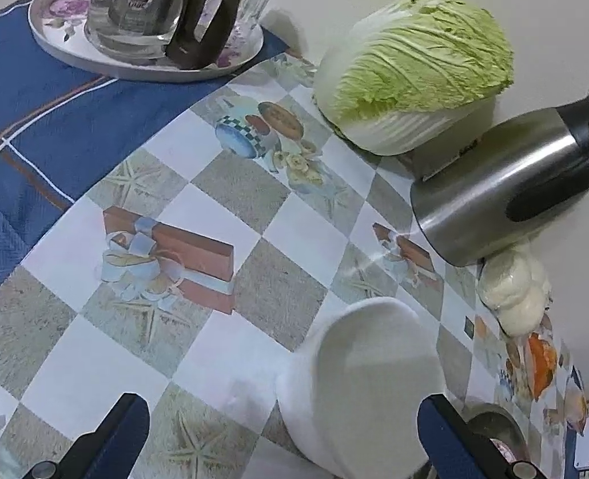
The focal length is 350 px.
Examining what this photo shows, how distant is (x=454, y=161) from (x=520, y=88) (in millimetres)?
153

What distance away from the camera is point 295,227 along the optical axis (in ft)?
0.93

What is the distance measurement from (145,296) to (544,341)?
1.747 ft

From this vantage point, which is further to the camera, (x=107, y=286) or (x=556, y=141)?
(x=556, y=141)

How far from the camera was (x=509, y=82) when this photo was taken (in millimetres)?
268

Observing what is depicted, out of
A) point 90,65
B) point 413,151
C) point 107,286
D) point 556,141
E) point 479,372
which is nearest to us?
point 107,286

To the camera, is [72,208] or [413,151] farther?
[413,151]

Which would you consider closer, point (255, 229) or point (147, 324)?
point (147, 324)

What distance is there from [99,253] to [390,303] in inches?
7.15

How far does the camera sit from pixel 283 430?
20.1 centimetres

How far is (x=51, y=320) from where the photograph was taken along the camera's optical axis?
0.16 metres

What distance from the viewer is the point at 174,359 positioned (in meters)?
0.19

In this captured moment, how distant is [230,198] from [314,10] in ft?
1.04

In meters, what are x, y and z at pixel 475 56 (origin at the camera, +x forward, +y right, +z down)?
(0.250, 0.157, -0.167)

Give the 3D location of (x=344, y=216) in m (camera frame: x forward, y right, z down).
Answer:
(0.323, 0.046, -0.022)

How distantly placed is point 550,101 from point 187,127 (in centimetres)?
43.6

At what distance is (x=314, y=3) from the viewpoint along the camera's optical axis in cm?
38.7

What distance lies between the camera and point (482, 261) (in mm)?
459

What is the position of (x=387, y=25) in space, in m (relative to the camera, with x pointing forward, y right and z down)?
(0.269, 0.084, -0.198)

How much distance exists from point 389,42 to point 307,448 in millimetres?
323

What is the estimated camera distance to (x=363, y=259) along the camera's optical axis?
310mm

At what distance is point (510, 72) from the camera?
26.6cm

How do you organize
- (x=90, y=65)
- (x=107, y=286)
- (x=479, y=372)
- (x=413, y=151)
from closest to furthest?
(x=107, y=286), (x=90, y=65), (x=479, y=372), (x=413, y=151)
